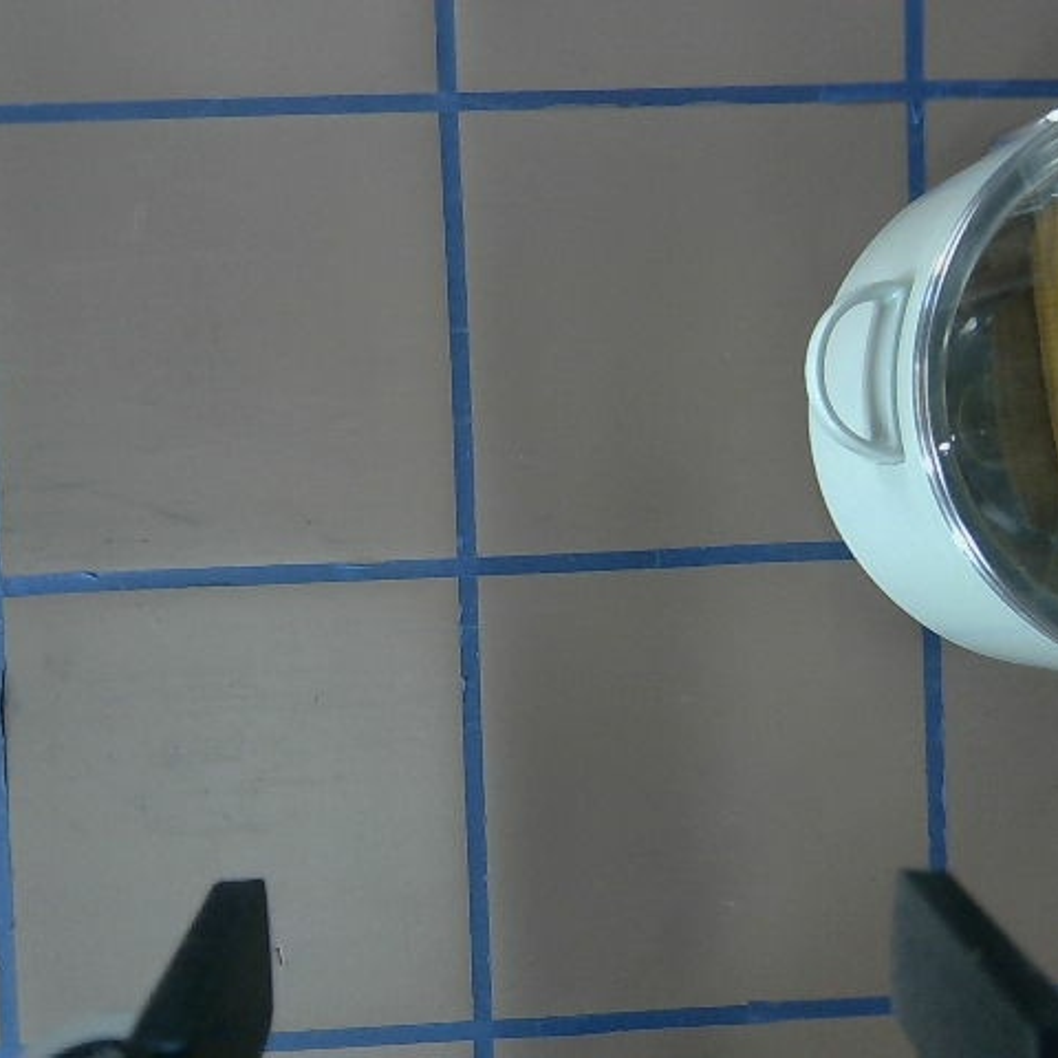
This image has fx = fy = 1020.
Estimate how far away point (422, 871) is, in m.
0.518
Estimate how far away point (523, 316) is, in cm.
52.2
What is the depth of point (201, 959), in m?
0.122
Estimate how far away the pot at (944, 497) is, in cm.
43.1
